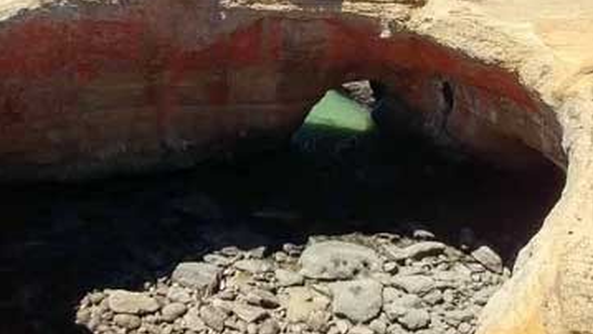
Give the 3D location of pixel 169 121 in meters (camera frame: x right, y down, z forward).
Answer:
(-3.81, -1.36, 28.94)

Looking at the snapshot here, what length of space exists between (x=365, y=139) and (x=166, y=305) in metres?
11.0

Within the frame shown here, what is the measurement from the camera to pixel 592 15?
2568 centimetres

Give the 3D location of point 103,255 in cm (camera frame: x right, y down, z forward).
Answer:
(-503, 230, 2524)

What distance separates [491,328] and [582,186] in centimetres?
392

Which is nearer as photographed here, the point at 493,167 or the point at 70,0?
the point at 70,0

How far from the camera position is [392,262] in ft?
85.9

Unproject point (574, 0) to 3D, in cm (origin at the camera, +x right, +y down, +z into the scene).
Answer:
(746, -449, 2654)

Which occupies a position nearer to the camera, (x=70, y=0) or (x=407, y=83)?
(x=70, y=0)

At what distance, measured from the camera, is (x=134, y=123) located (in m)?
28.5

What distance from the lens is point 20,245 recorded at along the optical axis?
25.2 metres

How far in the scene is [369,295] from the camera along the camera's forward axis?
2476cm

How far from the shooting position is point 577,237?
18.7 metres

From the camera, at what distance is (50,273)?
24.4 metres

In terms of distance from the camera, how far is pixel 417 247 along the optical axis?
26.7m

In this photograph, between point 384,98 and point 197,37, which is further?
point 384,98

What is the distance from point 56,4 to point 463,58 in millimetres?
10786

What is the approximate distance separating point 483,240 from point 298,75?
7.21 m

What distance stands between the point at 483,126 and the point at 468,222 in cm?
295

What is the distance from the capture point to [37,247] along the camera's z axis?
82.6 feet

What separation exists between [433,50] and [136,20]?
8.21 m
